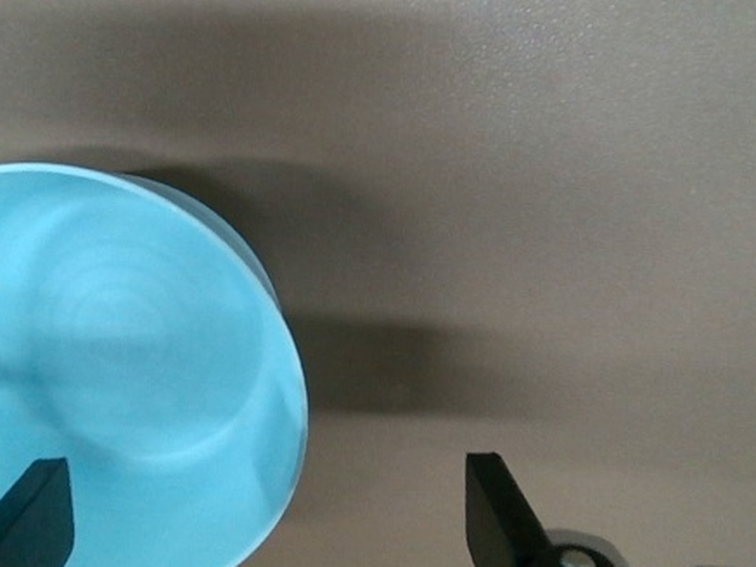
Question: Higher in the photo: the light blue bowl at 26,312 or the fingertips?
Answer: The light blue bowl at 26,312.

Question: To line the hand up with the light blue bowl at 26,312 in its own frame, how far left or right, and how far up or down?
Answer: 7.5 centimeters to the left, 3.0 centimeters up.

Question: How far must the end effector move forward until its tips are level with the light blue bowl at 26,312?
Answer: Roughly 4.1 centimeters.

